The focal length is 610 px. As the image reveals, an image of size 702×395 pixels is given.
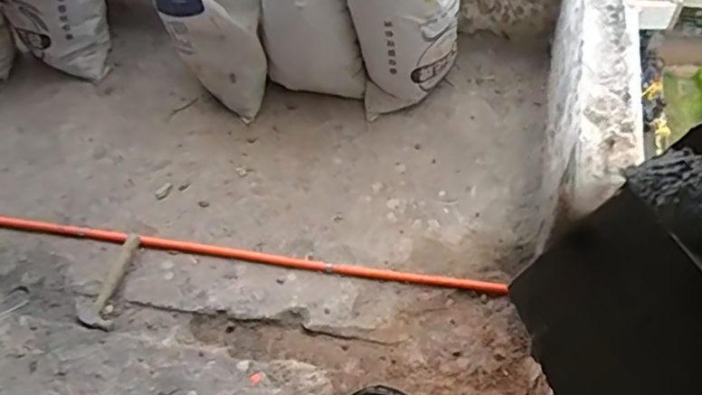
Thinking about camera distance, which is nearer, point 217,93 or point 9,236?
point 9,236

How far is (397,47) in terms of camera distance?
5.917 ft

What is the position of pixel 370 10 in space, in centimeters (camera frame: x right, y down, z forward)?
(5.9, -53.9, 179.8)

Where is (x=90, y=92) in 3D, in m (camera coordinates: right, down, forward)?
(-0.860, -0.345, 2.103)

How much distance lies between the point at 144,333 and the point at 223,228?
36.2 cm

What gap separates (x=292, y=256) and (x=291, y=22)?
0.71 meters

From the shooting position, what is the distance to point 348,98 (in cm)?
197.6

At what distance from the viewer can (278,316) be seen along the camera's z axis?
1.60m

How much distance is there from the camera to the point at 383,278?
64.36 inches

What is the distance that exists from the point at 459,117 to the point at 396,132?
210mm

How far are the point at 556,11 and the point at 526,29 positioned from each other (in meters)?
0.11

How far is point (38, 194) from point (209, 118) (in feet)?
1.82

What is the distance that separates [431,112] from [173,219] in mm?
862

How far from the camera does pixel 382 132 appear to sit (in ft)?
6.36

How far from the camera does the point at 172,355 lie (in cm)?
153.4

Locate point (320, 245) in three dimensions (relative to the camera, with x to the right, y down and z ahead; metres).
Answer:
(-0.084, 0.136, 1.716)

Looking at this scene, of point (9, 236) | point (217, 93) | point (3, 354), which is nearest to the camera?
point (3, 354)

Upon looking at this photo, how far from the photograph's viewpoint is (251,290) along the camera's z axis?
1648mm

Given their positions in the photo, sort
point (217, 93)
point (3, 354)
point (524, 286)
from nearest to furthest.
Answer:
point (524, 286)
point (3, 354)
point (217, 93)

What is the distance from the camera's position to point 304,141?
6.314 feet

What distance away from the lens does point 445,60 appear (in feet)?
6.25

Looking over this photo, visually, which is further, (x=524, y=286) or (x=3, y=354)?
(x=3, y=354)

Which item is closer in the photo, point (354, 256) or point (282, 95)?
point (354, 256)
